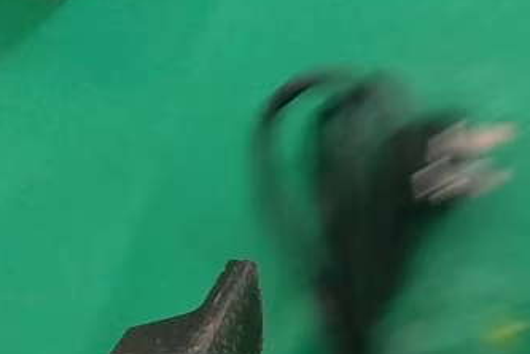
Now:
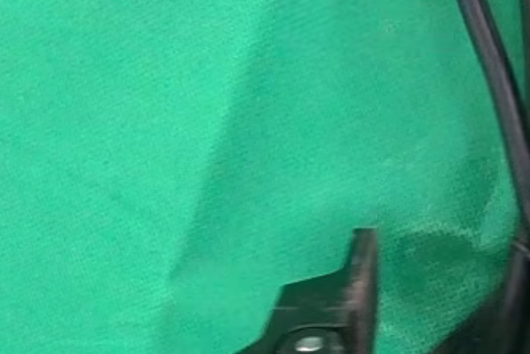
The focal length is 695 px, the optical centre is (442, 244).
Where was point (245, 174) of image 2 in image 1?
[95, 329]
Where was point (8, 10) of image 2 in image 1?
out of view
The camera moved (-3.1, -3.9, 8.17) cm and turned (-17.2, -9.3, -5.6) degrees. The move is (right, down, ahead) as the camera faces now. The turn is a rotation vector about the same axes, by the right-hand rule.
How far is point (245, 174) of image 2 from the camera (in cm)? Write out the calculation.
Match in image 1: (95, 329)
Lens distortion: small
Without the rotation = (95, 329) rotated by (17.2, 9.3, 5.6) degrees = (227, 92)
Shift in y = 92 − 174 = -82 px
Pixels from centre = 92 − 244 = -152 px
Depth = (focal length × move down − pixels from centre × move ahead) / shift = (695 × (-3.9) − (-152) × 8.17) / (-82) = (-2710.5 − (-1241.84)) / (-82) = -1468.66 / (-82) = 17.9 cm
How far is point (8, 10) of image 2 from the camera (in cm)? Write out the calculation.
Match in image 1: out of view, so can't triangulate
Depth by eye ≈ 19.0 cm
